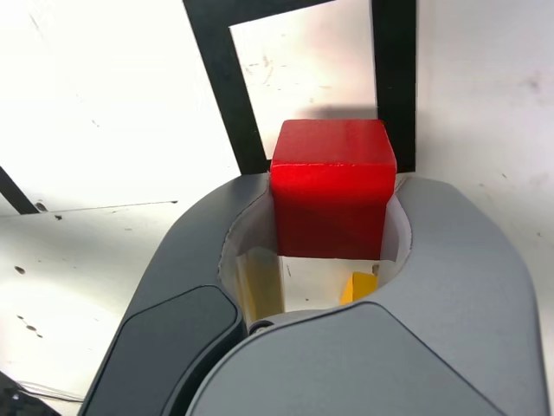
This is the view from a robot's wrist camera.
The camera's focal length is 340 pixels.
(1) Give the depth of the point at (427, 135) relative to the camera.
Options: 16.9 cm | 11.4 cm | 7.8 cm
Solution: 16.9 cm
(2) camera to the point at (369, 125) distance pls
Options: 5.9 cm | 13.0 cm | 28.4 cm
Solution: 13.0 cm
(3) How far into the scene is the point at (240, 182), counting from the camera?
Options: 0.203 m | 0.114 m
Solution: 0.114 m
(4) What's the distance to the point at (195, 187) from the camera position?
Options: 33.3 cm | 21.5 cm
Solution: 21.5 cm
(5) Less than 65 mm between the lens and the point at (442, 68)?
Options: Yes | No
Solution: No
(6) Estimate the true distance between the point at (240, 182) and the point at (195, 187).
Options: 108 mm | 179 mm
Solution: 108 mm
